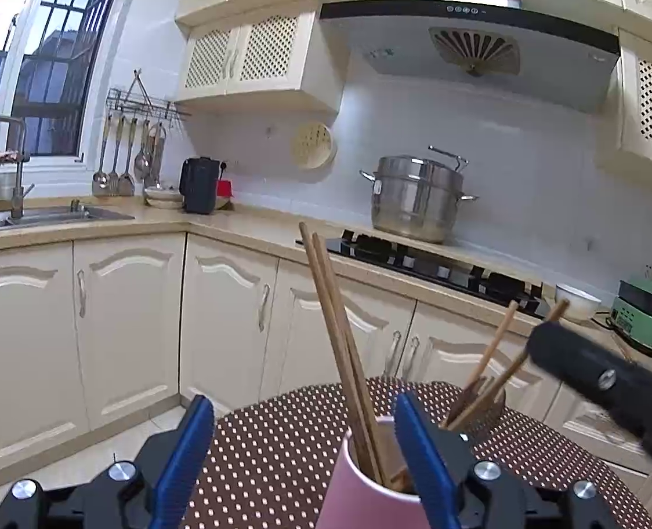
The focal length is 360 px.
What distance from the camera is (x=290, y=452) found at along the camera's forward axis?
0.31 meters

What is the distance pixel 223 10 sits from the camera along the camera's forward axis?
1.23m

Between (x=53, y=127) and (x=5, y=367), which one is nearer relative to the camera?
(x=5, y=367)

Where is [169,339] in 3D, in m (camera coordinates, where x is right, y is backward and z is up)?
(-0.561, -1.165, -0.261)

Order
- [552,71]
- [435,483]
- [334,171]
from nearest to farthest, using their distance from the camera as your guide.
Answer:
[435,483]
[552,71]
[334,171]

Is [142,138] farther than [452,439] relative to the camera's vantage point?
Yes

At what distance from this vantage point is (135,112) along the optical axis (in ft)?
4.35

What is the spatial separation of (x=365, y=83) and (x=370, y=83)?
23 mm

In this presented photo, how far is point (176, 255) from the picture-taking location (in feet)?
3.66

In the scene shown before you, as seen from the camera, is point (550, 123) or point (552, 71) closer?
point (552, 71)

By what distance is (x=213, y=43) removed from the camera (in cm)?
134.6

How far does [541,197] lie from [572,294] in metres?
0.46

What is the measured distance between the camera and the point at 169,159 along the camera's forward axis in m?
1.58

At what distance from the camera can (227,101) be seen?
4.675 feet

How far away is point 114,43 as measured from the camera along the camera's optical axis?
1.13 m

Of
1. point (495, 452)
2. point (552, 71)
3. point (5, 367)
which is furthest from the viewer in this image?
point (552, 71)

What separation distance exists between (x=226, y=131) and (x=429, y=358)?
1.50 metres

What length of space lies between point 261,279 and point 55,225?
615 mm

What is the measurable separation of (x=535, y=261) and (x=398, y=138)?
0.68 m

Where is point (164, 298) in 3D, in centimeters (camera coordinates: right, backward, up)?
(-54.3, -110.8, -10.6)

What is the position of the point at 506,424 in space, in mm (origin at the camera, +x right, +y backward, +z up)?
(256, -414, -213)

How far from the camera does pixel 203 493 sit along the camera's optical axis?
0.23 m

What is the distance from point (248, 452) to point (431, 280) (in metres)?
0.65
